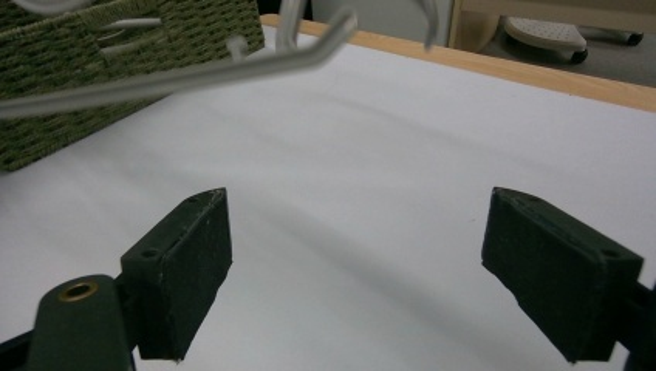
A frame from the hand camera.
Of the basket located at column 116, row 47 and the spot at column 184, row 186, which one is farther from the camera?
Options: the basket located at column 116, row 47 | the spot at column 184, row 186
the basket located at column 116, row 47
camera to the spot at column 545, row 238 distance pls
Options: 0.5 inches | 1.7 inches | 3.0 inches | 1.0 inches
3.0 inches
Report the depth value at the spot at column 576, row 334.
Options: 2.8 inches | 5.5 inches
2.8 inches
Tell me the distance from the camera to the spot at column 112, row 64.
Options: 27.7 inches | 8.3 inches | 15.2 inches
15.2 inches
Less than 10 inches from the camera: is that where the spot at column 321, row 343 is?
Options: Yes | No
Yes
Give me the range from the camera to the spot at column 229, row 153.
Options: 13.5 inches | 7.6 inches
13.5 inches
